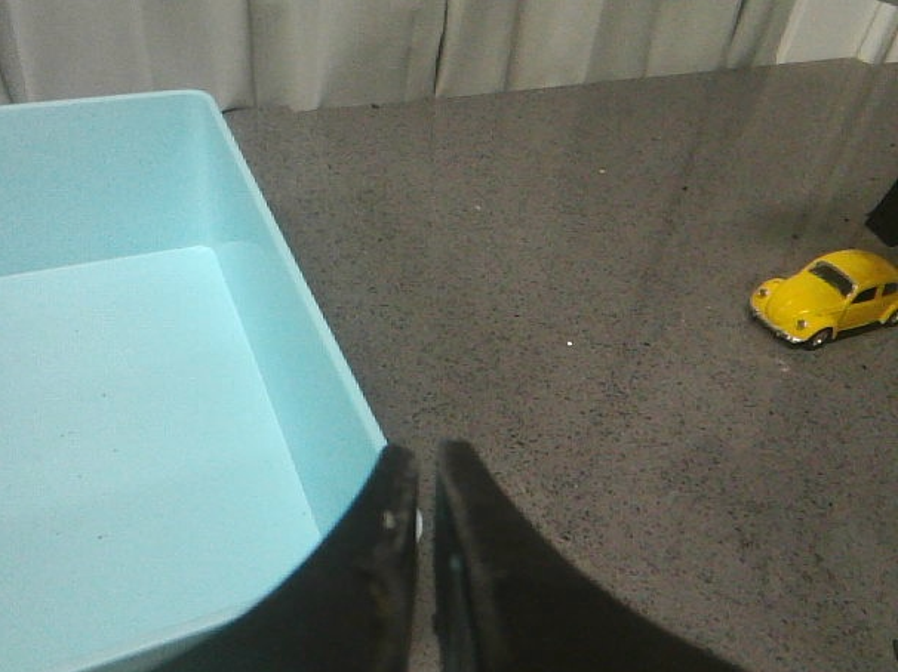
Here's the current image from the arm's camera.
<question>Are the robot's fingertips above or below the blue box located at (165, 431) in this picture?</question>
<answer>In the picture, the robot's fingertips are below the blue box located at (165, 431).</answer>
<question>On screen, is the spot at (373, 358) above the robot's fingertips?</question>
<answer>Yes.</answer>
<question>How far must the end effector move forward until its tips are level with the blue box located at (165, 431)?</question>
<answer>About 8.6 inches.</answer>
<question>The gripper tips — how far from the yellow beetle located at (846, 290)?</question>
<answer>The yellow beetle located at (846, 290) is 16.4 inches away.</answer>
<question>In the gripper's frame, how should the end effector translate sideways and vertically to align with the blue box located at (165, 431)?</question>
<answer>To line the gripper up with the blue box located at (165, 431) in its own frame, it should move 4.8 inches to the left and 4.0 inches down.</answer>
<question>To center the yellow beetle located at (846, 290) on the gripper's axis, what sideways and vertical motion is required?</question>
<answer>Aligning the claw with the yellow beetle located at (846, 290) in the gripper's own frame takes 10.1 inches to the right and 2.5 inches down.</answer>
